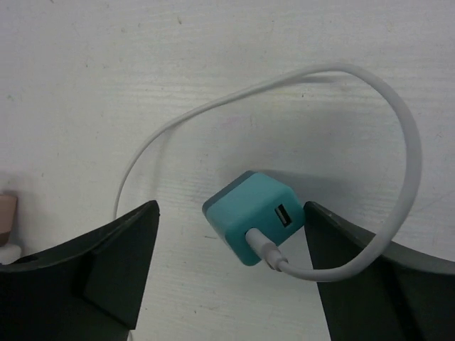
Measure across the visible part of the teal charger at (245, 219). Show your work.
Physical size ≈ 4.0 cm
Endpoints: (222, 239), (288, 186)
Size in the image = √((288 − 222)² + (239 − 186)²) = 85 px
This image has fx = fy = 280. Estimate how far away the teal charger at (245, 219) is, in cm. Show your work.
Distance = focal length × physical size ÷ size in the image = 280 × 4.0 ÷ 85 = 13.2 cm
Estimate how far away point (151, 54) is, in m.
0.190
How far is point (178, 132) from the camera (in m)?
0.194
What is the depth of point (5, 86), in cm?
23.3
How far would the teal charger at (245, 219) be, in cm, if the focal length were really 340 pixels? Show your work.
Distance = focal length × physical size ÷ size in the image = 340 × 4.0 ÷ 85 = 16.0 cm
